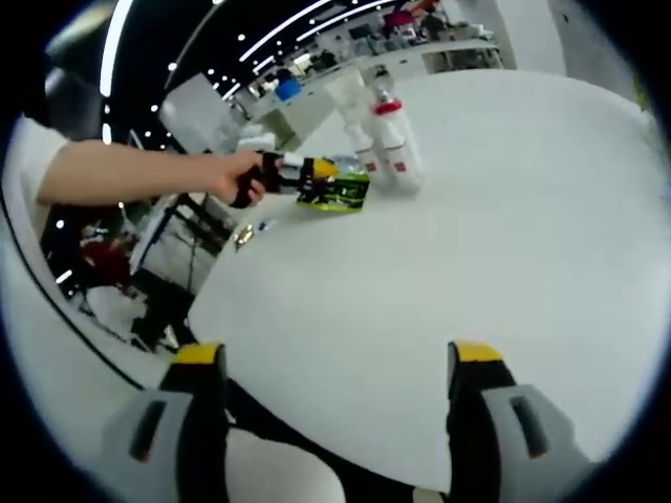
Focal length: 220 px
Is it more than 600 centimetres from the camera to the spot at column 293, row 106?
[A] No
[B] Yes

A

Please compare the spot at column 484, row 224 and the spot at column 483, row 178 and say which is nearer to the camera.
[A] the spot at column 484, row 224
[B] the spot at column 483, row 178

A

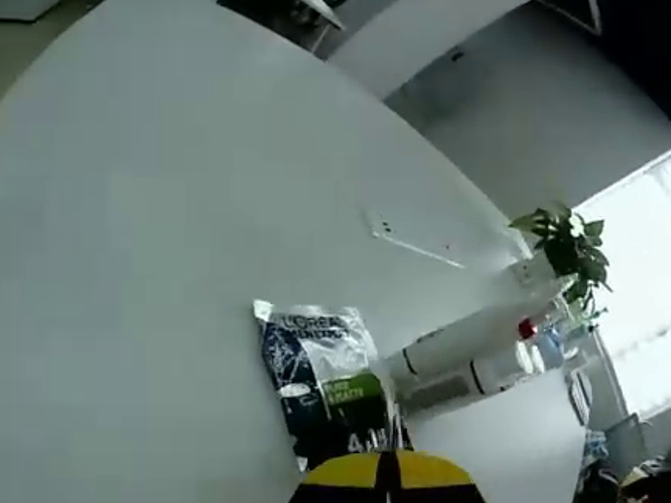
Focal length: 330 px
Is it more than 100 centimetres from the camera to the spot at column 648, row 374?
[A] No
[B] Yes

B

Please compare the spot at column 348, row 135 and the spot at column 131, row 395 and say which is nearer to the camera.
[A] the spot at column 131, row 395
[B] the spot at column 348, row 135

A

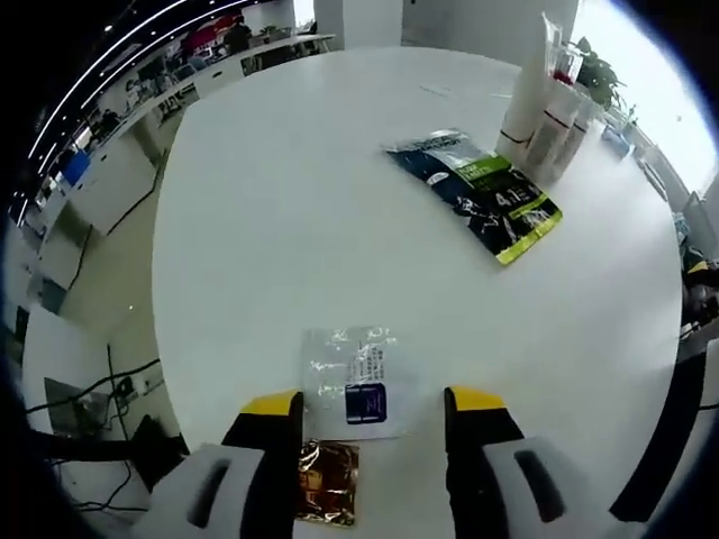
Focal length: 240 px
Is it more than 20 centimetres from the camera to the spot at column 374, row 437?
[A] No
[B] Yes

A

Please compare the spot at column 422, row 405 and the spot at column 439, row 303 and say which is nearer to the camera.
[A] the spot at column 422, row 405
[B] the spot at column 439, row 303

A

